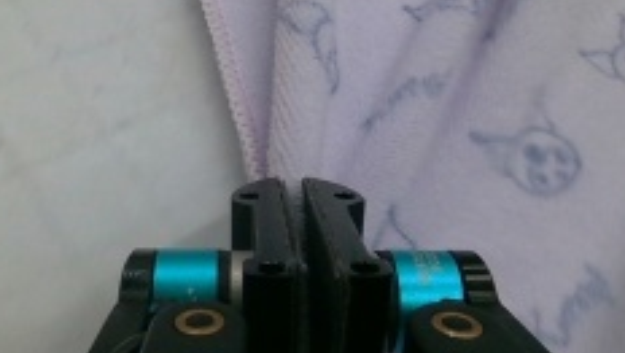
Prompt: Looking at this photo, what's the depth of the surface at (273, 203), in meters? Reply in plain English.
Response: The z-distance from the camera to the surface at (273, 203) is 0.093 meters.

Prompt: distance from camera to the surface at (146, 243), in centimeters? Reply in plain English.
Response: The depth of the surface at (146, 243) is 11.2 centimeters.

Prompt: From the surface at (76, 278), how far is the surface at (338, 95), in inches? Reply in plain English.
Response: The segment joining the surface at (76, 278) and the surface at (338, 95) has a length of 2.7 inches.

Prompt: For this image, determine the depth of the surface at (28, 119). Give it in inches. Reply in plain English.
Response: The range from the camera to the surface at (28, 119) is 4.7 inches.

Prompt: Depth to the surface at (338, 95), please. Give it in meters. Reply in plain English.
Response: Measured from the camera, the surface at (338, 95) is 0.136 meters away.

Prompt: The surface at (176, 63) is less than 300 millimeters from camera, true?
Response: yes

